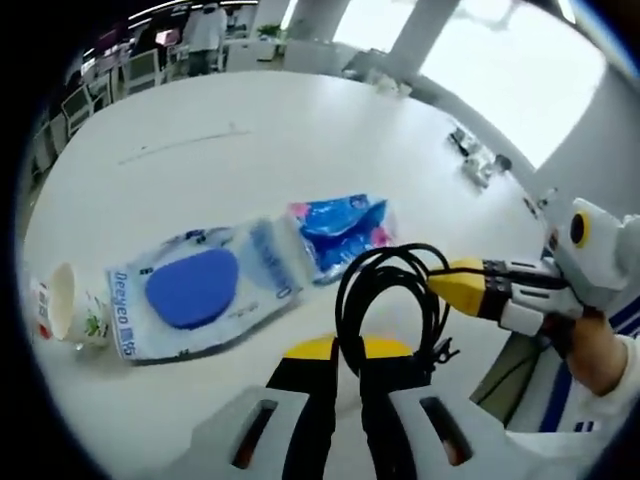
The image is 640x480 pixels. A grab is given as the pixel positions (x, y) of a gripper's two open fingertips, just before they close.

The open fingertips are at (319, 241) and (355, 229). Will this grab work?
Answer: No

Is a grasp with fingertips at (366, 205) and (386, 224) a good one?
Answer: No

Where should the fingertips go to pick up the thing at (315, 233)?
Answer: [[335, 220], [356, 242]]

